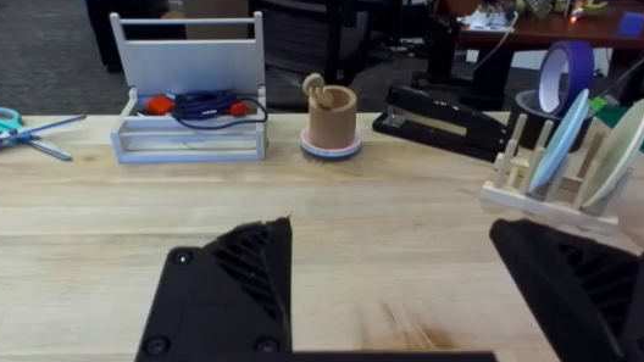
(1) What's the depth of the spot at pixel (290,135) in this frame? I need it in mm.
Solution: 613 mm
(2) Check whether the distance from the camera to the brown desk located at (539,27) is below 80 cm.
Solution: no
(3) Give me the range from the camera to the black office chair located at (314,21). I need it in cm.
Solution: 186.9 cm
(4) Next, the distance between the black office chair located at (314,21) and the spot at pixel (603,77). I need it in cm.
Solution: 183.5 cm
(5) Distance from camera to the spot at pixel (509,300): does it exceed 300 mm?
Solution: yes
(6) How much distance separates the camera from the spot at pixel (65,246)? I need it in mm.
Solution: 417 mm
